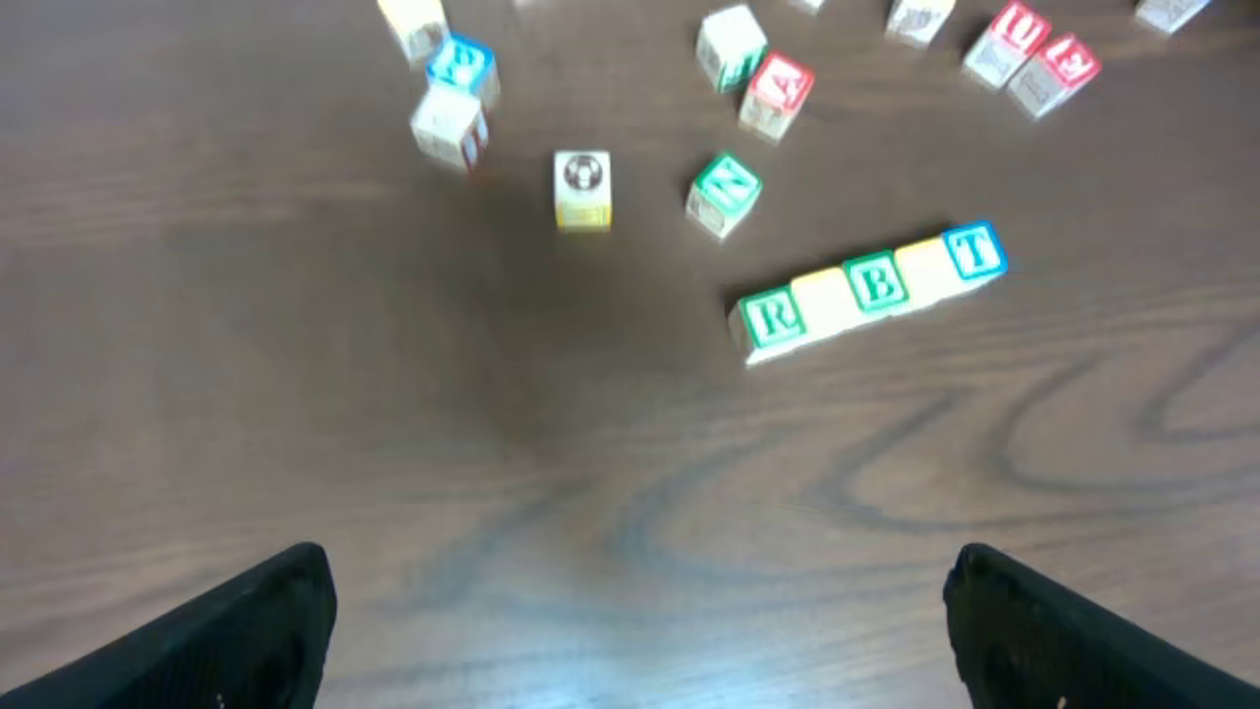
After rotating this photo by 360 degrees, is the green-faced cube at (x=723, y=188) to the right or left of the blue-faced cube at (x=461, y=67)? right
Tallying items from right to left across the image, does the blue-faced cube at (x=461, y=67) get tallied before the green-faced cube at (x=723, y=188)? no
